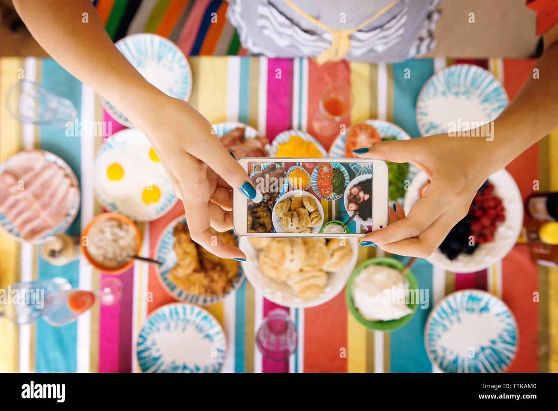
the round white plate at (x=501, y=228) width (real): 22.9 cm
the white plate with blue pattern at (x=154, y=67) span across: 21.0 cm
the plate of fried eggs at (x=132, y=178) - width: 21.5 cm
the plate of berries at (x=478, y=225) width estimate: 25.3 cm
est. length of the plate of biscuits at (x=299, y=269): 23.5 cm
